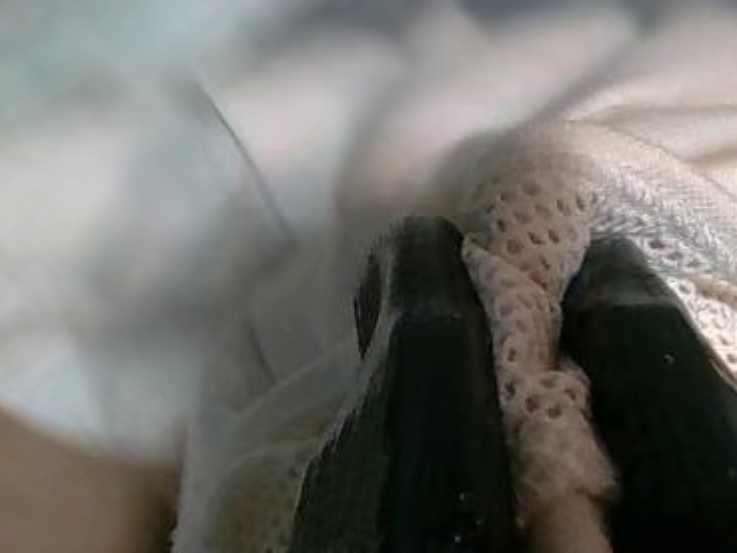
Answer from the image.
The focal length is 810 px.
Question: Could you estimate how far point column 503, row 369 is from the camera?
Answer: ~0.07m

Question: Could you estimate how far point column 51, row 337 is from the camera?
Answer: ~0.19m

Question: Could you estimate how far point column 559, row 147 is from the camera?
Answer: ~0.09m

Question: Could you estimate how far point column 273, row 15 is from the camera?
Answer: ~0.23m

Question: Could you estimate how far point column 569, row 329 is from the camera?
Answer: ~0.07m

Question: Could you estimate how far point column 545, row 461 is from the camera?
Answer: ~0.06m

